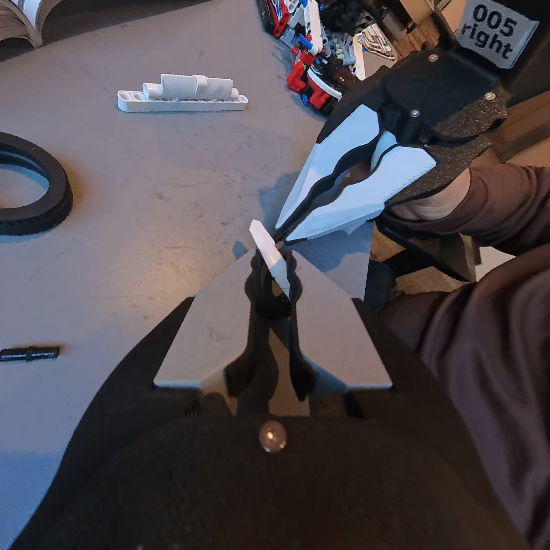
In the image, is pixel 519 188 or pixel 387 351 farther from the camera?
pixel 519 188

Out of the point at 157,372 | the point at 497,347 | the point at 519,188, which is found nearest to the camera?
the point at 157,372

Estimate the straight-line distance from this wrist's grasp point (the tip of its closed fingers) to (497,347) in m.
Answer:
0.24

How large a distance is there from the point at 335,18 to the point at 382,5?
20.42 inches

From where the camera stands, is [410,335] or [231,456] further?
[410,335]

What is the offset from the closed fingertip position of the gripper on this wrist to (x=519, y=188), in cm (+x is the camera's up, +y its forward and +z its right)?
(8.7, 12.0, 28.9)

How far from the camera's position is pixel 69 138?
12.4 cm

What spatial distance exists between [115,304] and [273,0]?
36.5cm

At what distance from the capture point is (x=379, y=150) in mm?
171

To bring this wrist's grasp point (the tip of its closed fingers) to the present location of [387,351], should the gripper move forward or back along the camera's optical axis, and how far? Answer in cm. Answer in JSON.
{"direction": "back", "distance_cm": 7.9}

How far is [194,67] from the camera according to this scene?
0.19 metres

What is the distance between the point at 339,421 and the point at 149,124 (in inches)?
7.54

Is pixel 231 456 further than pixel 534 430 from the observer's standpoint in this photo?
No

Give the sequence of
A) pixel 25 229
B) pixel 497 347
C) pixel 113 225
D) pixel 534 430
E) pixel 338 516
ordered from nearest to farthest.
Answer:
pixel 338 516 → pixel 25 229 → pixel 113 225 → pixel 534 430 → pixel 497 347

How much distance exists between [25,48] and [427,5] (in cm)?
72.1

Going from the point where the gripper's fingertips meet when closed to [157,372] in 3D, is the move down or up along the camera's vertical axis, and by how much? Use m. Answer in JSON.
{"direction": "down", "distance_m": 0.043}

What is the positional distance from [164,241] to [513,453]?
30.7 centimetres

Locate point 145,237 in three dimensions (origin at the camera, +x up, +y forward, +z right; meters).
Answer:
(0.021, 0.130, -0.073)

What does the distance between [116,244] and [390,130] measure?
7.58 inches

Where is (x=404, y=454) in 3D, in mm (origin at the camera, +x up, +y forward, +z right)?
(-37, 47, 27)

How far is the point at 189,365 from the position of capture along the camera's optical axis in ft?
0.22

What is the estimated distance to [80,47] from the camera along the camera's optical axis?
0.14 meters

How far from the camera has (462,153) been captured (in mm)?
139

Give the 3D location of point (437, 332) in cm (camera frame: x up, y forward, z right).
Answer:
(-6.5, 25.9, 18.3)

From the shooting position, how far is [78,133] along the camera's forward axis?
0.415 feet

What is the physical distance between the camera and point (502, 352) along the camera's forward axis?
21.9 centimetres

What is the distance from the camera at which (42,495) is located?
8.5 cm
